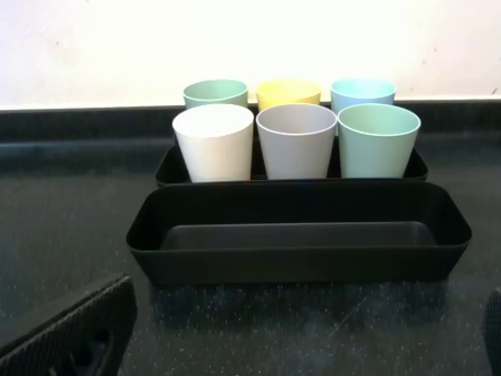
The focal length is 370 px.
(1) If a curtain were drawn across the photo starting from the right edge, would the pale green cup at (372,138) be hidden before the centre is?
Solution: Yes
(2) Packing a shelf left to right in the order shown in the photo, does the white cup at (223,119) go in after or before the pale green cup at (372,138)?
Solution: Before
